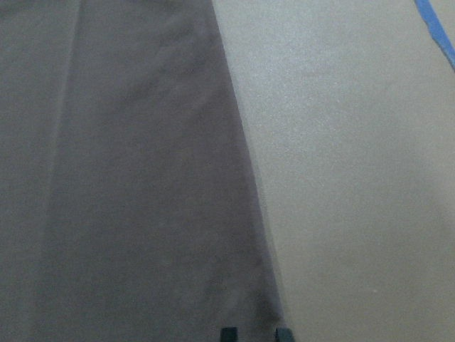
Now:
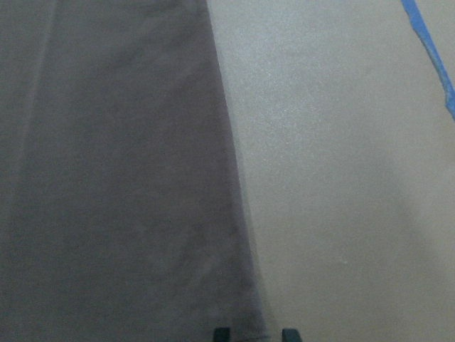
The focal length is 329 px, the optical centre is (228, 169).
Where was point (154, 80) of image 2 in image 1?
[171, 111]
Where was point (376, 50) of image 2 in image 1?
[394, 64]
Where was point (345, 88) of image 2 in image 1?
[364, 106]
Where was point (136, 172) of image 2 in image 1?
[158, 204]
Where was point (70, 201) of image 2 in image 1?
[97, 237]
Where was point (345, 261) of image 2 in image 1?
[375, 290]
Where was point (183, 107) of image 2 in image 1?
[201, 136]
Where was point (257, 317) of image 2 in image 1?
out of view
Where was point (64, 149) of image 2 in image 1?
[88, 185]
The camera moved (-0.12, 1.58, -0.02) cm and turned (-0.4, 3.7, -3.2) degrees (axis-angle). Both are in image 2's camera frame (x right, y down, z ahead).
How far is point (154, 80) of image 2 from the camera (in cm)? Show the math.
Same point in image 1: (171, 111)
Lens distortion: small
Corrected for the turn = (171, 111) rotated by (0.4, -3.7, 3.2) degrees = (152, 104)
Shift in y = 104 - 80 = 24 px
Pixels from centre = 104 - 169 = -65 px
Depth = (focal length * move down - pixels from centre * move ahead) / shift = (329 * 1.58 - (-65) * (-0.02)) / 24 = (519.82 - 1.3) / 24 = 518.52 / 24 = 21.6 cm
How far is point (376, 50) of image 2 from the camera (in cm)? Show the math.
Same point in image 1: (394, 64)
Lens distortion: small
Corrected for the turn = (394, 64) rotated by (0.4, -3.7, 3.2) degrees = (374, 73)
Shift in y = 73 - 50 = 23 px
Pixels from centre = 73 - 169 = -96 px
Depth = (focal length * move down - pixels from centre * move ahead) / shift = (329 * 1.58 - (-96) * (-0.02)) / 23 = (519.82 - 1.92) / 23 = 517.9 / 23 = 22.5 cm
